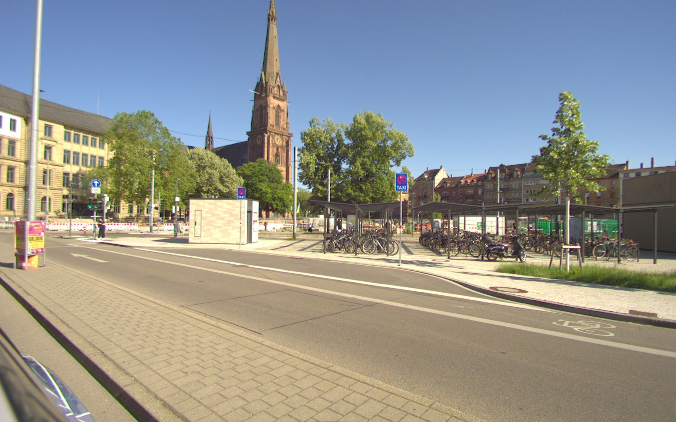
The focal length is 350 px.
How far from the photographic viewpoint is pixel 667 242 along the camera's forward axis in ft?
66.7

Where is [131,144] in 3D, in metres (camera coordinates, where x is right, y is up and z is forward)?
(-35.05, 11.13, 61.24)

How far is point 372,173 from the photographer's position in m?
57.3

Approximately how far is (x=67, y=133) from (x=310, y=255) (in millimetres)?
75201

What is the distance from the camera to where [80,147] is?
235 ft

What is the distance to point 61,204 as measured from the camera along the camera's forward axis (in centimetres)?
6731

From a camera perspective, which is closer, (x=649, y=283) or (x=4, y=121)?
(x=649, y=283)

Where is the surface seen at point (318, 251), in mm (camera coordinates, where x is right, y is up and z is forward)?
(-746, -2150, 18620)

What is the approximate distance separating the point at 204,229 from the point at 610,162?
2061 cm

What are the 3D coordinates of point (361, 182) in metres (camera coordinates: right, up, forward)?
(5.07, 4.65, 61.45)

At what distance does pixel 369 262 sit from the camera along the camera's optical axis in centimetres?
1347

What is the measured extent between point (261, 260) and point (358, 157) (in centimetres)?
4689

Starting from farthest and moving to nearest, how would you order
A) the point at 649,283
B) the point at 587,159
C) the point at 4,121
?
the point at 4,121 → the point at 587,159 → the point at 649,283

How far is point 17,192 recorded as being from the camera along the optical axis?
61.8 m

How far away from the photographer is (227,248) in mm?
19915

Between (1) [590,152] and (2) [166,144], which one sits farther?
(2) [166,144]

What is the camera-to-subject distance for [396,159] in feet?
197

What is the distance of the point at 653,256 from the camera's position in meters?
17.9

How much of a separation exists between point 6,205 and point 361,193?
64973mm

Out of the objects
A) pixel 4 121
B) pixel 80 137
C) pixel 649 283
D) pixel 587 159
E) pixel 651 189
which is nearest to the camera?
pixel 649 283

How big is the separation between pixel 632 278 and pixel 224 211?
1970cm

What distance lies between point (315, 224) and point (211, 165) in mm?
34897

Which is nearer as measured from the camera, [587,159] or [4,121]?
[587,159]
